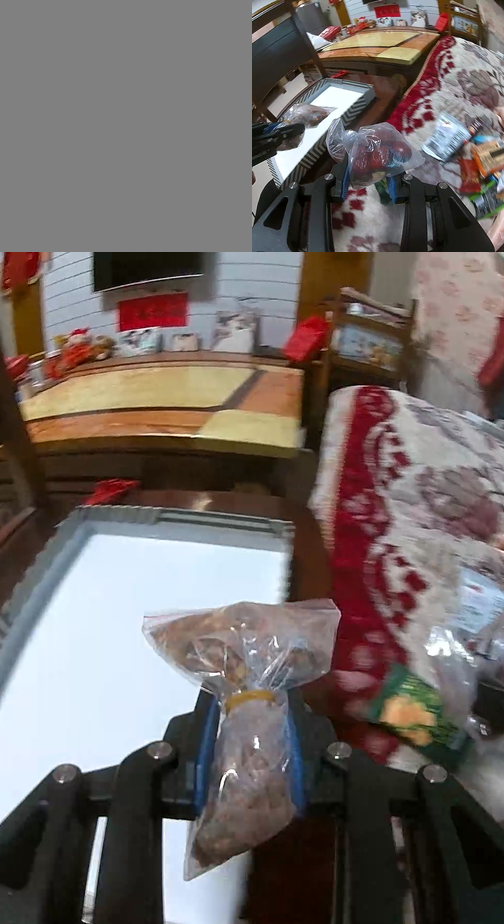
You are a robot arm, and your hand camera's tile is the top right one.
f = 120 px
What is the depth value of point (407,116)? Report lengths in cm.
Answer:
about 27.1 centimeters
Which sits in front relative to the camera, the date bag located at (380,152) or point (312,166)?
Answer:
the date bag located at (380,152)
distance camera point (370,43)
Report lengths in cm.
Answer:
about 67.7 centimeters
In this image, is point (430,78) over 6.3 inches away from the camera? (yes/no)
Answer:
yes
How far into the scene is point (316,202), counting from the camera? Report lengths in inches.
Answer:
about 2.0 inches
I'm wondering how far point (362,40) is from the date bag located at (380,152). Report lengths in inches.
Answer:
about 40.0 inches
